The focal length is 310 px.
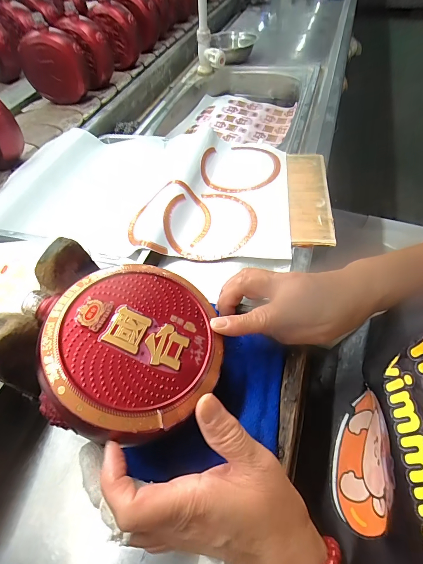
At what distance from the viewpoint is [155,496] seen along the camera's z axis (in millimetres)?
179

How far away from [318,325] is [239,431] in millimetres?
114

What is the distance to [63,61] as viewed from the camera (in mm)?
670

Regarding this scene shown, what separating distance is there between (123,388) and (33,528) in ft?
0.583

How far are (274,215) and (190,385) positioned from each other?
378 millimetres

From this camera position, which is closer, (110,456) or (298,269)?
(110,456)

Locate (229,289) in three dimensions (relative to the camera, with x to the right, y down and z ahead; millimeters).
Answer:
(16, 6, 277)

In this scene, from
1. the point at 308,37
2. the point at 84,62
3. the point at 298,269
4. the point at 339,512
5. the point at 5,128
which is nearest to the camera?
the point at 339,512

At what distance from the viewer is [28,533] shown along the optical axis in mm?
263

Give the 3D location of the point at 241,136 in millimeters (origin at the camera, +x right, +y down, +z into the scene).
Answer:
(74, -356, 758)

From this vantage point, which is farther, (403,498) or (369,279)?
(369,279)

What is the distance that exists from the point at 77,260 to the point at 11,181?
1.295 ft

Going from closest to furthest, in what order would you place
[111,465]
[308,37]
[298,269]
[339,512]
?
[111,465], [339,512], [298,269], [308,37]

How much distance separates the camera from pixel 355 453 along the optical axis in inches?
11.26

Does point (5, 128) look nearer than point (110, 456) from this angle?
No

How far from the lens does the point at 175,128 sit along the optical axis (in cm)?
79.2

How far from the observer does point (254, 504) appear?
0.181m

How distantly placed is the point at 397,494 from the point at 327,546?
0.056 m

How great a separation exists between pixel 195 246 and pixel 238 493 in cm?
31.3

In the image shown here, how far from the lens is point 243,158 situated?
22.92 inches

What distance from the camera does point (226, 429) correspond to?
7.73 inches

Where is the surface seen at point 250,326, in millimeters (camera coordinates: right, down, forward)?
(32, 36, 252)

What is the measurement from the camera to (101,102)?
0.737 meters
